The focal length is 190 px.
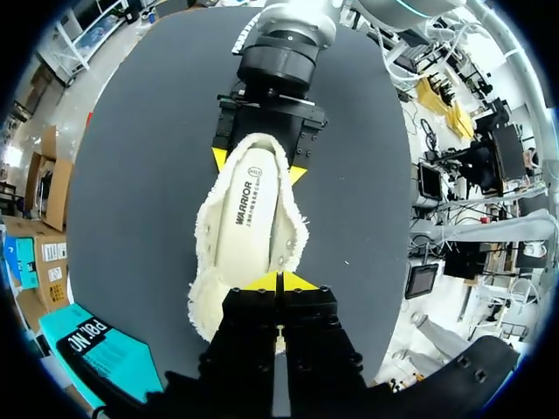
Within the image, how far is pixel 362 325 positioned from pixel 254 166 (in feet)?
1.025

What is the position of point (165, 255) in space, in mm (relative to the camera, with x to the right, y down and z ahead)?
(-160, 70, 213)

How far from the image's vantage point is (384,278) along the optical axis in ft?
0.870

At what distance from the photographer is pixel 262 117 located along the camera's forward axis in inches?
9.99

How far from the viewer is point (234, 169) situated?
0.211m

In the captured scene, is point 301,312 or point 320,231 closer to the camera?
point 301,312

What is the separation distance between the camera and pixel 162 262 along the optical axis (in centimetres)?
21.1

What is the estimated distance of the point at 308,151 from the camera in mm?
211

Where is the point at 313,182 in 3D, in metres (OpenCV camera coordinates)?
(0.045, -0.033, 0.257)

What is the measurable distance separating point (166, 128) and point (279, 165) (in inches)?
7.54

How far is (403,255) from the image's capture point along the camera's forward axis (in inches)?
10.87

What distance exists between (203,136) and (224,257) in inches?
6.72

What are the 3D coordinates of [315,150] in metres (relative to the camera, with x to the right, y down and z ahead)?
(0.051, -0.081, 0.263)

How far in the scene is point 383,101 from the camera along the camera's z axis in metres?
0.303

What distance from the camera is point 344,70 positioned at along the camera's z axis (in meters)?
0.295

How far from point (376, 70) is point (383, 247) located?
406mm

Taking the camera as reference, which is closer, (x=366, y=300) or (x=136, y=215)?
(x=136, y=215)

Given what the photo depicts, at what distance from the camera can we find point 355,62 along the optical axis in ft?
1.000

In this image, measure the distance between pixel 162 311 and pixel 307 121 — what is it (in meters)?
0.330

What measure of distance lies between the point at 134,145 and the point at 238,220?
21.9 cm

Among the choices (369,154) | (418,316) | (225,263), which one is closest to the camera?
(225,263)

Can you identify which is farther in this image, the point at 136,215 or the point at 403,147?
the point at 403,147

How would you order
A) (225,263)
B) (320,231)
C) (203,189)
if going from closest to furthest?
(225,263), (203,189), (320,231)
